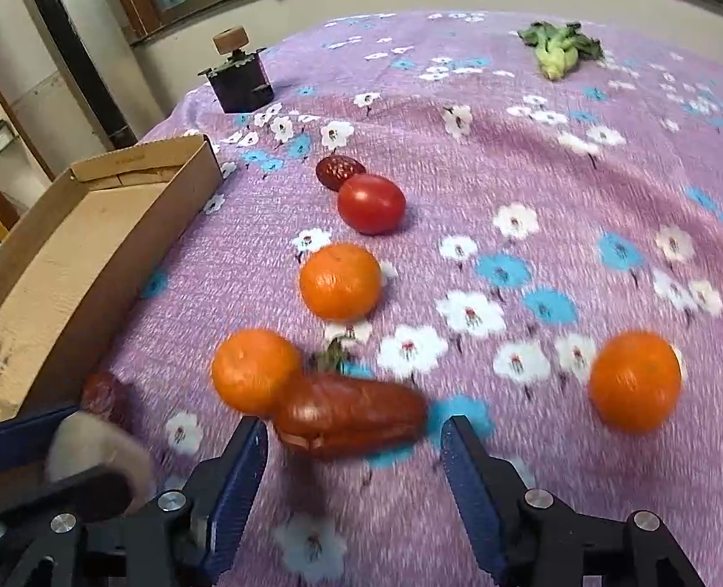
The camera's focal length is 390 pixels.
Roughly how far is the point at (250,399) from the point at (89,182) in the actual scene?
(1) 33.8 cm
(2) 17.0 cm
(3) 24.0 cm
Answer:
1
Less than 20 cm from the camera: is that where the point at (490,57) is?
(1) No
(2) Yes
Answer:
1
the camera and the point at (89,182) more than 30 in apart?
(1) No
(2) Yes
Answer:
1
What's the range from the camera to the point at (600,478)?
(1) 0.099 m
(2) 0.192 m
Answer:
1
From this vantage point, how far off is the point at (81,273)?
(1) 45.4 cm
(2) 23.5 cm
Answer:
2
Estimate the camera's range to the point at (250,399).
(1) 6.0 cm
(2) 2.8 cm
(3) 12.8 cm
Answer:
3
